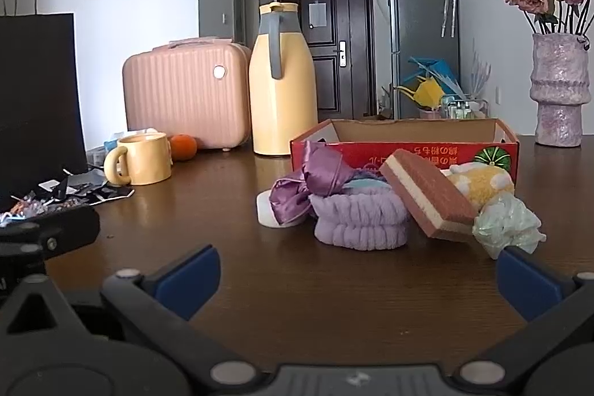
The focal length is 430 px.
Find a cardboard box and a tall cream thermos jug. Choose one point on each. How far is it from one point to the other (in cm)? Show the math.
Cardboard box: at (436, 144), depth ≈ 58.5 cm
Tall cream thermos jug: at (281, 72), depth ≈ 81.2 cm
Difference across the image ≈ 29.6 cm
Depth difference = 81.2 - 58.5 = 22.7 cm
Straight-line distance = sqrt(difference across the image^2 + depth difference^2) = sqrt(29.6^2 + 22.7^2) = 37.3 cm
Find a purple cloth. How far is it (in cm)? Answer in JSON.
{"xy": [322, 175], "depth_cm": 43.1}
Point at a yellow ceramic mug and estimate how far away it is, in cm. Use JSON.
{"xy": [141, 160], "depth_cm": 66.4}
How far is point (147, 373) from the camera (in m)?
0.05
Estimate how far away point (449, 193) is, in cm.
42.1
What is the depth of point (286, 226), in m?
0.48
